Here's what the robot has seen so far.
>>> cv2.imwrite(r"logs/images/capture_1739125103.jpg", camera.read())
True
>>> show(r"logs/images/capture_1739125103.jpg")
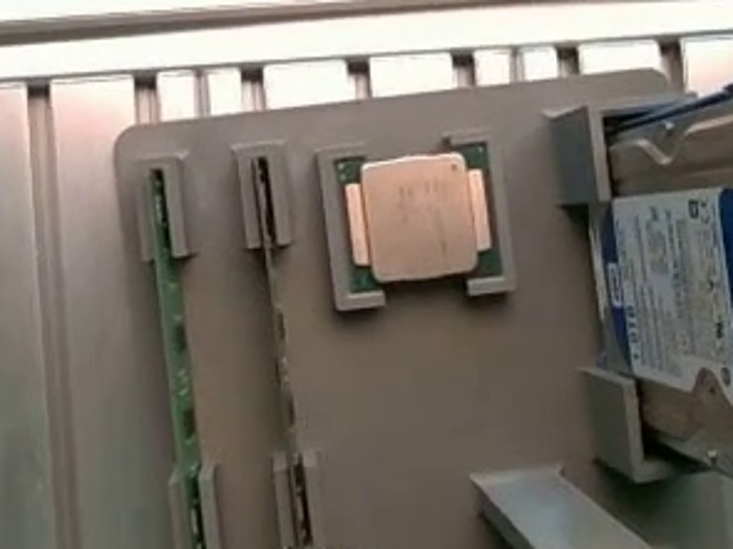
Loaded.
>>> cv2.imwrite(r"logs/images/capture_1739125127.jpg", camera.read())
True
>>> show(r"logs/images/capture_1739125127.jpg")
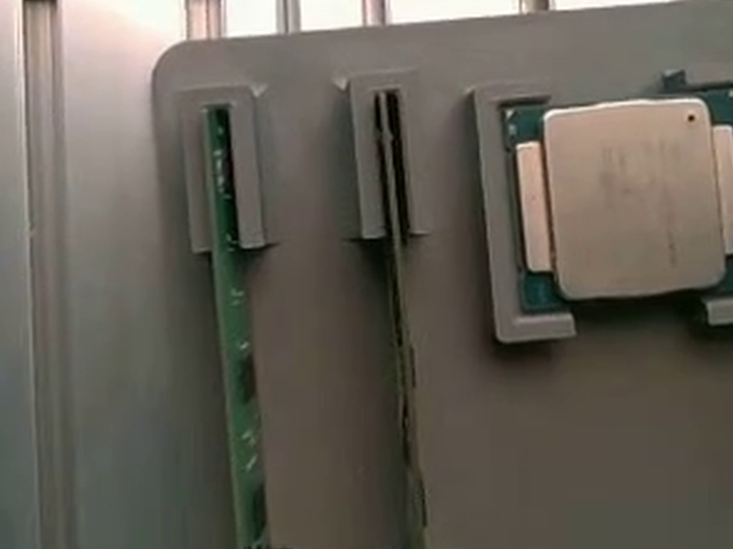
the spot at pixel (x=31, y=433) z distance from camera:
23.4 centimeters
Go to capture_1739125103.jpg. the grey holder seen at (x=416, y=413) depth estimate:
36.3 centimeters
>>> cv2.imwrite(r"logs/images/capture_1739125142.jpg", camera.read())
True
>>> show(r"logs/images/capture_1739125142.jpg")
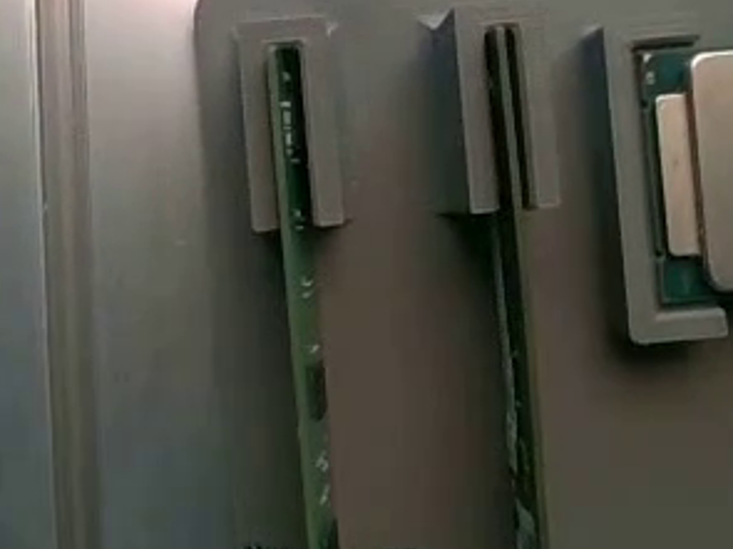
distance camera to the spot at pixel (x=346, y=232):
18.5 centimeters
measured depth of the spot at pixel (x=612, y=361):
18.9 centimeters
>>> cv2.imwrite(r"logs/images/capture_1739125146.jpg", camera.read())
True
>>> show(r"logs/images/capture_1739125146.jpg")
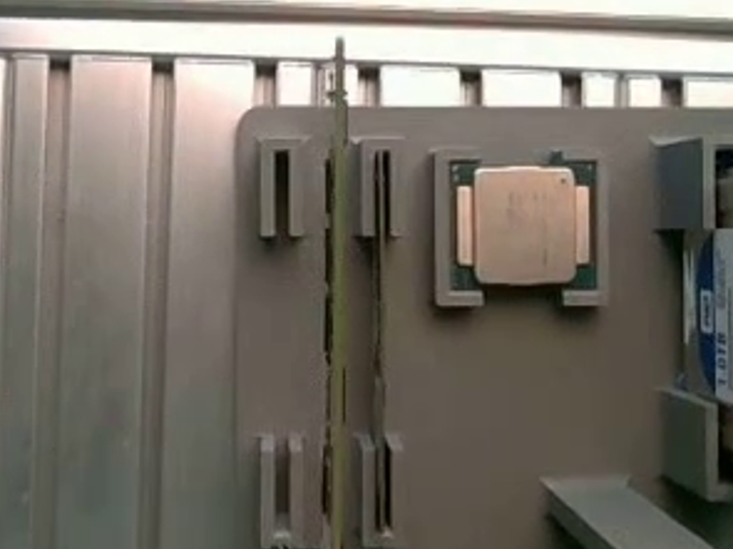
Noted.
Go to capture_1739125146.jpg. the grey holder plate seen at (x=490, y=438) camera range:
37.9 centimeters
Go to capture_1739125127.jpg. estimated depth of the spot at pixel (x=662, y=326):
23.5 centimeters
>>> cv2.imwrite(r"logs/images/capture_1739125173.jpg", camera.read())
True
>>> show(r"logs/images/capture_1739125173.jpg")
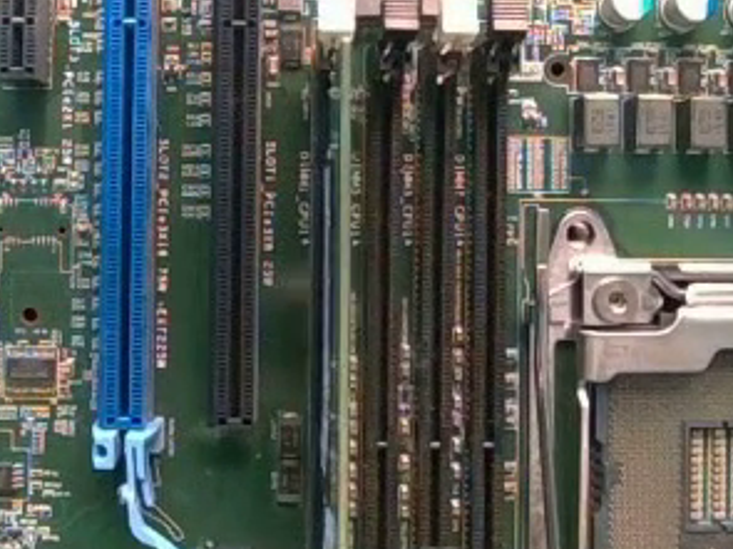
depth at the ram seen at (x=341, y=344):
17.4 centimeters
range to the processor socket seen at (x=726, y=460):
20.2 centimeters
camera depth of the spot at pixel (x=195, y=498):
19.3 centimeters
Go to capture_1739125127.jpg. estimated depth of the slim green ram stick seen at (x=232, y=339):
20.8 centimeters
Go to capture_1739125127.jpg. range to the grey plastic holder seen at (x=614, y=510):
23.6 centimeters
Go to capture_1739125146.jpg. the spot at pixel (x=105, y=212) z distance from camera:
37.0 centimeters
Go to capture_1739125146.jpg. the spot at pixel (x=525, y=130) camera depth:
37.8 centimeters
